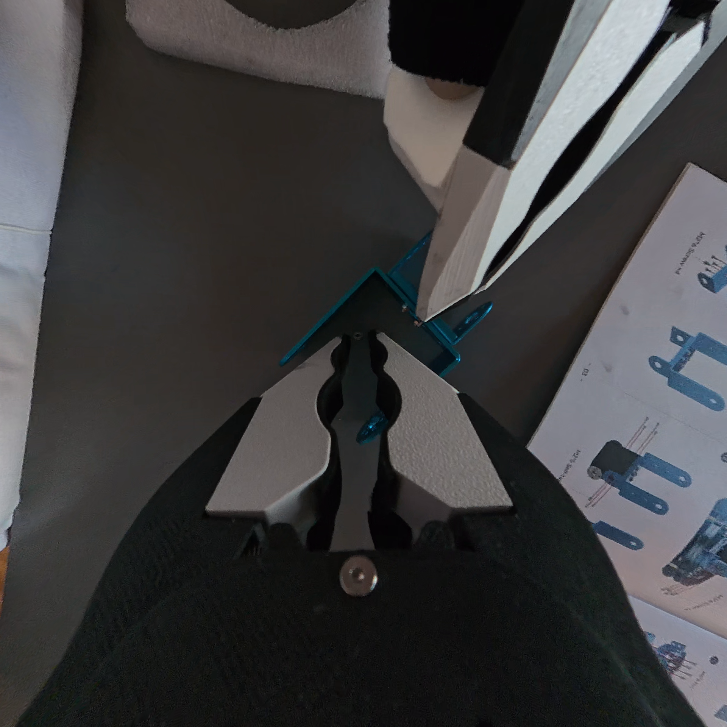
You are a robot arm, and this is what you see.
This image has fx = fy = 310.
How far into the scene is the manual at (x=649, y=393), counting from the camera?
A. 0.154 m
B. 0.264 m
A

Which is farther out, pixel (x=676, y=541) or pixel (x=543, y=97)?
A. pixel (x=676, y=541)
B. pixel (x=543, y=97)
A

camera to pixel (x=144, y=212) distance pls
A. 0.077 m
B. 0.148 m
B

